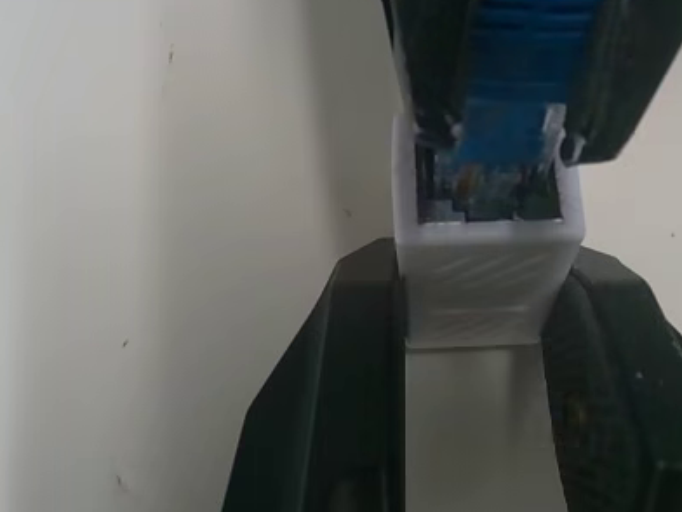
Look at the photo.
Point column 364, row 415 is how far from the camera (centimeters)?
6.5 cm

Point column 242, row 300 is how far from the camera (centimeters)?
10.8 cm

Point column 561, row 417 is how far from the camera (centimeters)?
8.3 cm

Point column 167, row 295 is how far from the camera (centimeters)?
11.0 cm

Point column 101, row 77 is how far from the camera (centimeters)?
12.1 cm

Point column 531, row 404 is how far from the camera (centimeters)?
9.7 cm

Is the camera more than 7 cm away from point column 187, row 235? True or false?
true

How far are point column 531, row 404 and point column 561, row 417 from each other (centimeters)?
1.4 cm

